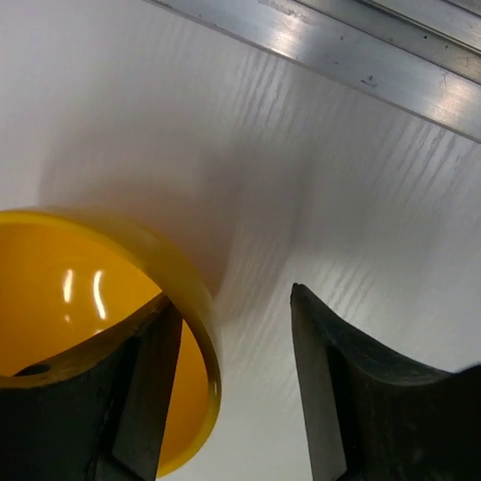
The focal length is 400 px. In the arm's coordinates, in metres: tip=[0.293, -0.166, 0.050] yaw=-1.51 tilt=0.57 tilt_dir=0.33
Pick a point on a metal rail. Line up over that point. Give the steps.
Metal rail: at (409, 70)
Where the gripper would land: (236, 294)
Offset right in the picture ≈ 0.060 m
Offset up in the picture ≈ 0.080 m
Picture right, in the arm's axes = (cos(yaw), sin(yaw)) = (cos(-1.51), sin(-1.51)) = (0.061, -0.998)
Picture up, in the arm's axes = (-sin(yaw), cos(yaw)) = (0.998, 0.061)
Move = offset right · picture right + offset up · picture up = 0.060 · (0.061, -0.998) + 0.080 · (0.998, 0.061) = (0.084, -0.055) m
Target = tip + move = (0.293, -0.166) + (0.084, -0.055) = (0.377, -0.221) m
Distance to move = √(0.084² + (-0.055)²) = 0.100 m
Already lined up (within 0.02 m)? 0.100 ≥ 0.02, so no
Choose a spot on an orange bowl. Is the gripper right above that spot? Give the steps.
Orange bowl: at (47, 301)
Where the gripper would land: (236, 294)
Offset right in the picture ≈ -0.086 m
Offset up in the picture ≈ -0.012 m
Picture right, in the arm's axes = (cos(yaw), sin(yaw)) = (cos(-1.51), sin(-1.51)) = (0.061, -0.998)
Picture up, in the arm's axes = (-sin(yaw), cos(yaw)) = (0.998, 0.061)
Move = offset right · picture right + offset up · picture up = -0.086 · (0.061, -0.998) + (-0.012) · (0.998, 0.061) = (-0.017, 0.085) m
Target = tip + move = (0.293, -0.166) + (-0.017, 0.085) = (0.276, -0.081) m
Distance to move = √((-0.017)² + 0.085²) = 0.087 m
Lined up (within 0.02 m)? 0.087 ≥ 0.02, so no
